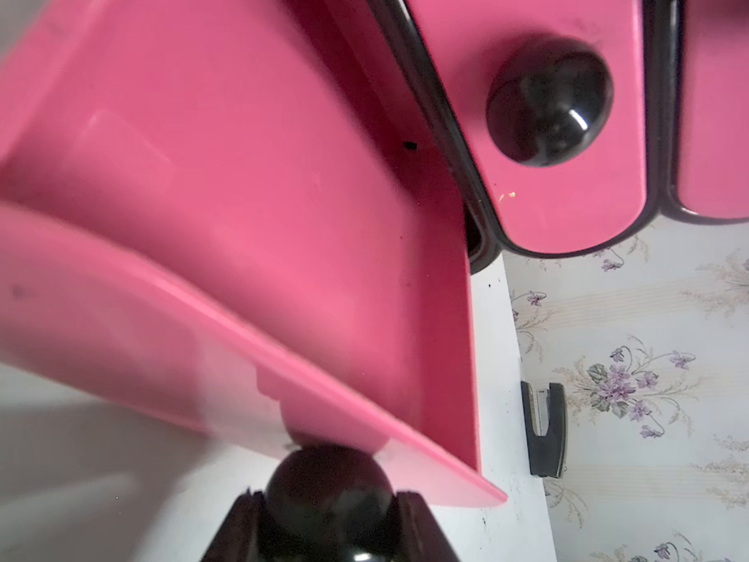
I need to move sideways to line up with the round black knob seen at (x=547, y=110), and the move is 5.5 cm right.
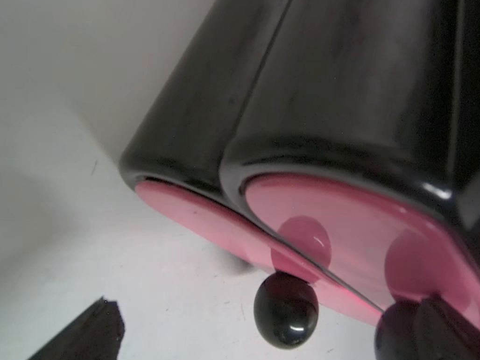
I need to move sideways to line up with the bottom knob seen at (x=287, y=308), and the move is 0.7 cm right.
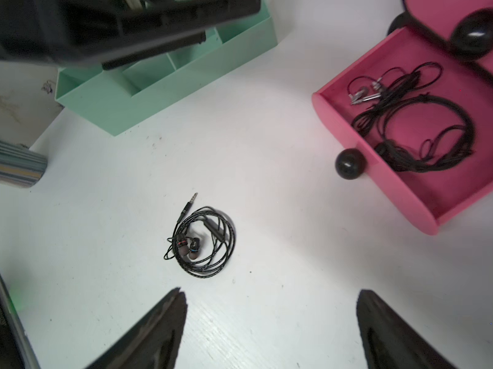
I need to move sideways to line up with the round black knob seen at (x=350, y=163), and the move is 8.2 cm right.
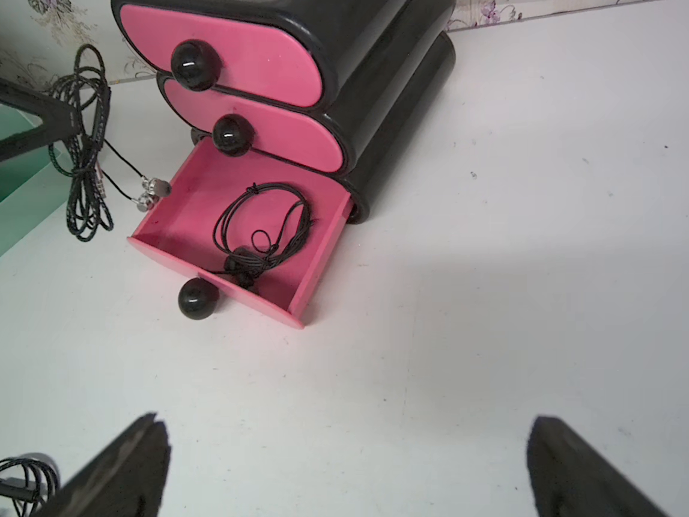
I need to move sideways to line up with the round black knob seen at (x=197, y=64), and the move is 9.1 cm left.
